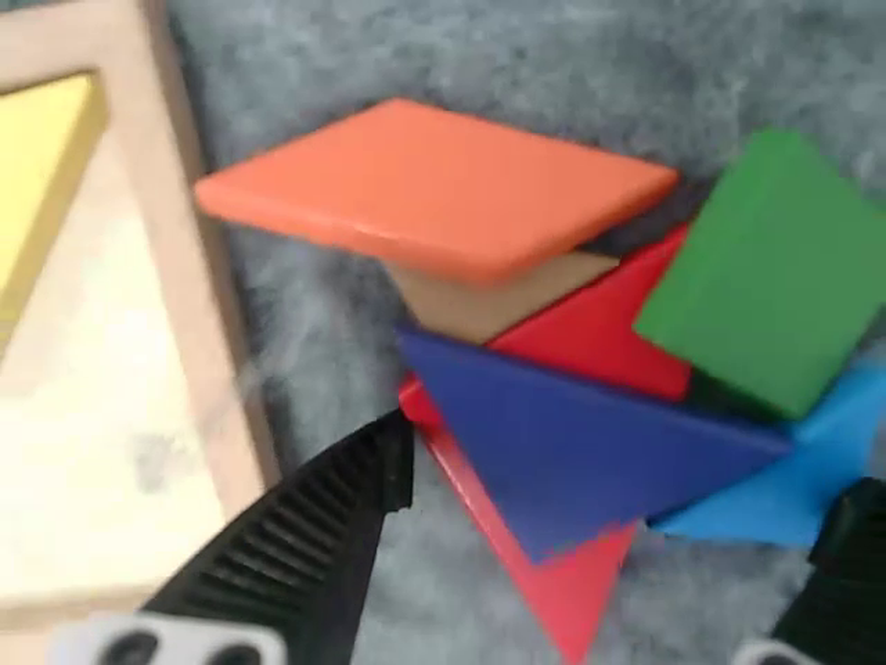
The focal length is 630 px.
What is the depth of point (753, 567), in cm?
12.4
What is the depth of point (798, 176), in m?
0.093
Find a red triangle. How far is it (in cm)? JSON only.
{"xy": [582, 595], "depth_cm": 11.9}
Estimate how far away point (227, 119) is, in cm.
11.2
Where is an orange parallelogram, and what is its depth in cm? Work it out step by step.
Position in the image: (431, 189)
Opposite edges: (415, 268), (454, 113)
Size in the image = sqrt((454 - 415)^2 + (268 - 113)^2) = 160 px
True size ≈ 2.7 cm
Depth = focal length * true size / size in the image = 630 * 2.7 / 160 = 10.6 cm
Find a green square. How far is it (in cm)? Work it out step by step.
Position in the image: (769, 272)
Opposite edges: (718, 377), (842, 178)
Size in the image = sqrt((842 - 718)^2 + (377 - 178)^2) = 234 px
True size ≈ 3.5 cm
Depth = focal length * true size / size in the image = 630 * 3.5 / 234 = 9.4 cm
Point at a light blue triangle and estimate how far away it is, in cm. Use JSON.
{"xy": [774, 480], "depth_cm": 10.8}
